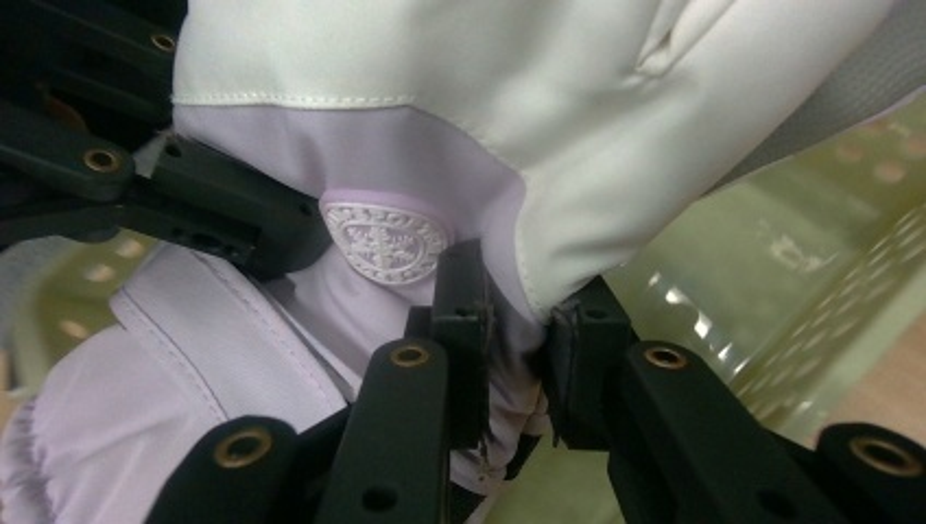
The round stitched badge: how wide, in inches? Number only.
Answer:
0.8
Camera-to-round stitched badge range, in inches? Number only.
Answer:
3.4
